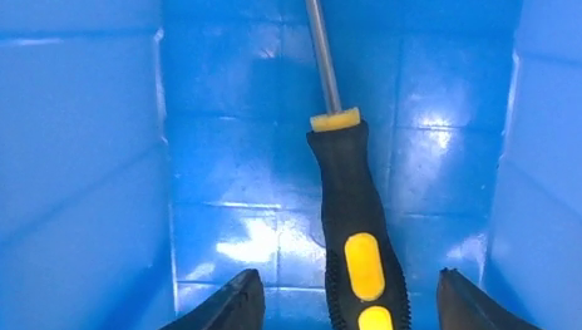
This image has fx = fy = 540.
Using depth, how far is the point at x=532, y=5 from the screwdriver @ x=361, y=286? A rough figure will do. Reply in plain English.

The point at x=532, y=5 and the screwdriver @ x=361, y=286 sit about 0.11 metres from each other.

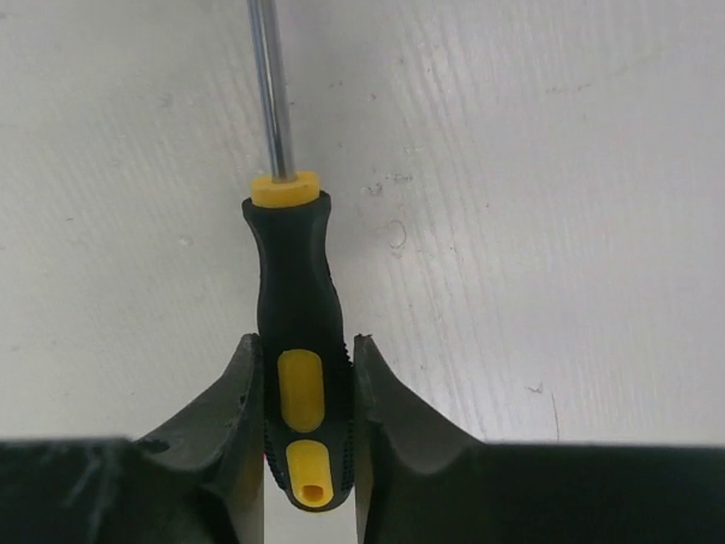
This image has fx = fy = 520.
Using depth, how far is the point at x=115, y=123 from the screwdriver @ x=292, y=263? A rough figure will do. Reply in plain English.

The point at x=115, y=123 and the screwdriver @ x=292, y=263 sit about 0.09 metres from each other.

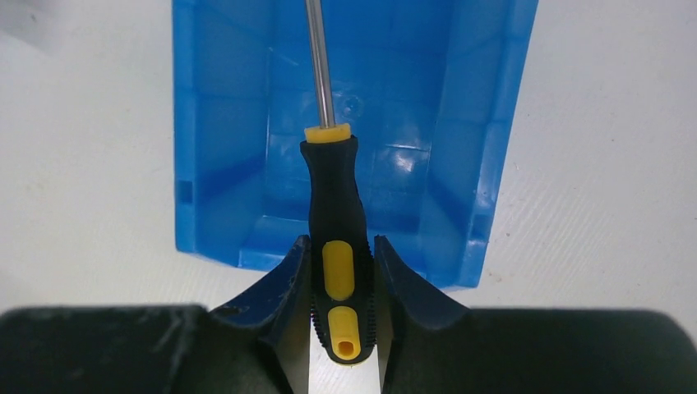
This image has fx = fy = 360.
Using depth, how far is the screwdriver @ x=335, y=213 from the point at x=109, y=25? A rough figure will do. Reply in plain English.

The screwdriver @ x=335, y=213 and the point at x=109, y=25 sit about 0.25 metres from each other.

